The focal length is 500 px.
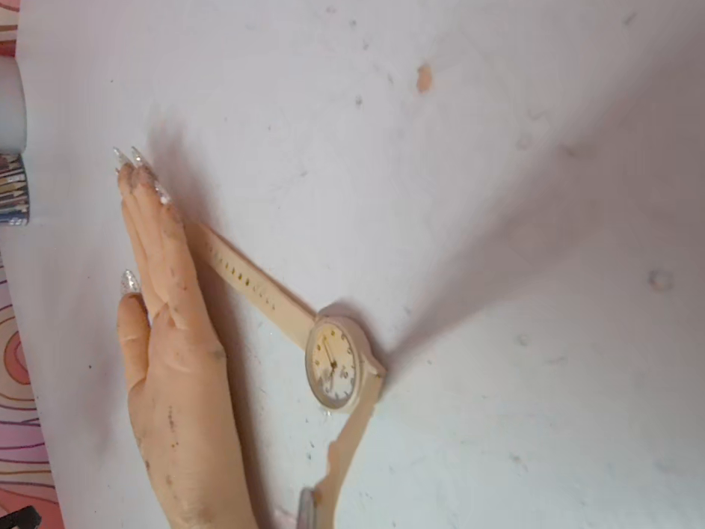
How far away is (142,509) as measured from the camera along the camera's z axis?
1.292 feet

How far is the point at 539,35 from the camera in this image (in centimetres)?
12.4

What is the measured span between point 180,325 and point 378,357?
11.1 centimetres

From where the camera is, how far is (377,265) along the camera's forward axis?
171mm

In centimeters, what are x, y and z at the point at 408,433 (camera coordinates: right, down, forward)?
(1.8, 5.3, 16.8)

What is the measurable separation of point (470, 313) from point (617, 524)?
0.193 feet

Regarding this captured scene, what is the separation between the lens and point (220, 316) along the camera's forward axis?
0.256 m

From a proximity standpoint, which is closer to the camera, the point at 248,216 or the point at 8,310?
the point at 248,216

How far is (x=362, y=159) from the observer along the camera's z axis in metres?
0.171

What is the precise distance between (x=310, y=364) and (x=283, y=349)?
0.026m

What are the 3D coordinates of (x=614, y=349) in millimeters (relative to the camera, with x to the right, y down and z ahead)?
(59, 18, 118)

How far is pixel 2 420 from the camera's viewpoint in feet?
2.354

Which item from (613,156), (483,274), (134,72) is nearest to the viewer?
(613,156)

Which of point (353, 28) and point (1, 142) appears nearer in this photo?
point (353, 28)

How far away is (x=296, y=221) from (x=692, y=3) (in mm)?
135

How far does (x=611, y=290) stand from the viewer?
11.8cm

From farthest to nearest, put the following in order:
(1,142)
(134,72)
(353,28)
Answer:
(1,142) > (134,72) > (353,28)

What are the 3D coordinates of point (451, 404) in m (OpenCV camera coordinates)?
(0.029, 0.040, 0.153)

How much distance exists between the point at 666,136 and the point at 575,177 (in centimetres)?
1.9

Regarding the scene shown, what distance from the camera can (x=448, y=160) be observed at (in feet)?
0.478

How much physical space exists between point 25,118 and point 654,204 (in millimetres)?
595

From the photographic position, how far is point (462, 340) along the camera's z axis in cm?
14.8

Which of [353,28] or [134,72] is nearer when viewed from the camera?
[353,28]
